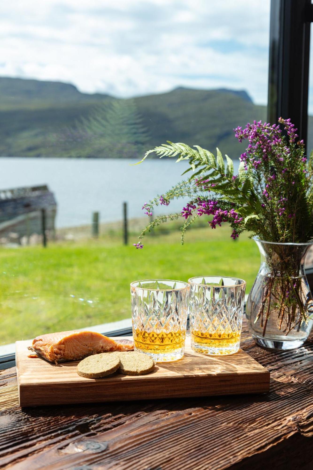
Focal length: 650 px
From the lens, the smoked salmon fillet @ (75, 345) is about 87.3 cm away.
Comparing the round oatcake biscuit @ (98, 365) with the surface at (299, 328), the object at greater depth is the surface at (299, 328).
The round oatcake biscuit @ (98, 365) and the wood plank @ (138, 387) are 6.0 cm apart.
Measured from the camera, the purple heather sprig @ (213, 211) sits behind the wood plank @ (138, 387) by 13.7 cm.
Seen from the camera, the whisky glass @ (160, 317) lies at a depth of 87.0 cm.
